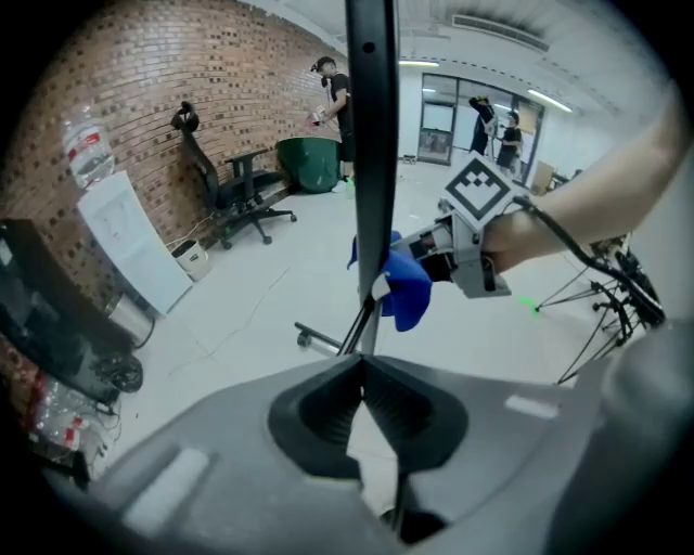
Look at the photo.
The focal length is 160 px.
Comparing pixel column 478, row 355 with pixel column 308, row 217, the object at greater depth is pixel column 308, row 217.
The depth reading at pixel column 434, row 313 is 0.63 m.
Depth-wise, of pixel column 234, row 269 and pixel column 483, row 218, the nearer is pixel column 483, row 218.
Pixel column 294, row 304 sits 0.68 m from the camera.
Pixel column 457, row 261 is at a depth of 0.17 m.
